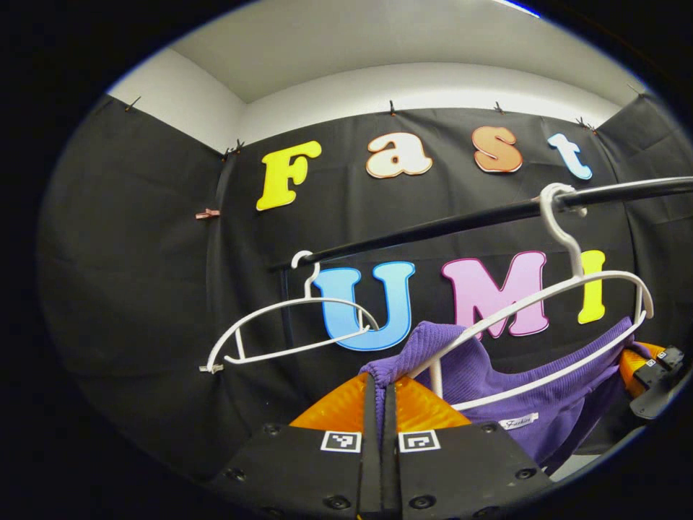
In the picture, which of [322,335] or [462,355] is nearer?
[462,355]

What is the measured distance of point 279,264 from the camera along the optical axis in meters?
0.48

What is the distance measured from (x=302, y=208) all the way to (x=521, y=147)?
0.92 m

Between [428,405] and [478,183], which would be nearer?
[428,405]

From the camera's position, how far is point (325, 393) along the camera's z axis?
0.73 m

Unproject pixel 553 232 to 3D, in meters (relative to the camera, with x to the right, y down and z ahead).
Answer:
(0.156, -0.025, 0.123)

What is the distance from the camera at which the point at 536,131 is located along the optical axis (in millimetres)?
603

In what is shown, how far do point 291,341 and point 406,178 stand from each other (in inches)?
26.49

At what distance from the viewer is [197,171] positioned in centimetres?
84.3

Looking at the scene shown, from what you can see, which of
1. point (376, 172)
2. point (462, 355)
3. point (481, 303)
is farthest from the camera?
point (376, 172)

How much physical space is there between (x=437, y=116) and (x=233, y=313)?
4.123 ft

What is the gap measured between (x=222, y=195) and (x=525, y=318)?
1.35 metres

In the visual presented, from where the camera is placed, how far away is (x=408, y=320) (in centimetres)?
65.3

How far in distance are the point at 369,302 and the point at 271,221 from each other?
50.9 cm

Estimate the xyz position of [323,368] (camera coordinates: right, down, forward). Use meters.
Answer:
(-0.095, 0.433, 0.734)

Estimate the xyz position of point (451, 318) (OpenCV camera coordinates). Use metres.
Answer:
(0.315, 0.205, 0.628)

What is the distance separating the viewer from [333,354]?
724mm

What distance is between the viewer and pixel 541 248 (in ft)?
1.84

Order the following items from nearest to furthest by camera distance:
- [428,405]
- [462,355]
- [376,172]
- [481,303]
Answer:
[428,405], [462,355], [481,303], [376,172]

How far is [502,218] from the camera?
0.17 m

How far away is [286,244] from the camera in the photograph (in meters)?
0.82

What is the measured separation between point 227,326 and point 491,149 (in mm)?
1312

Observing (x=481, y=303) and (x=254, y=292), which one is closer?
(x=481, y=303)
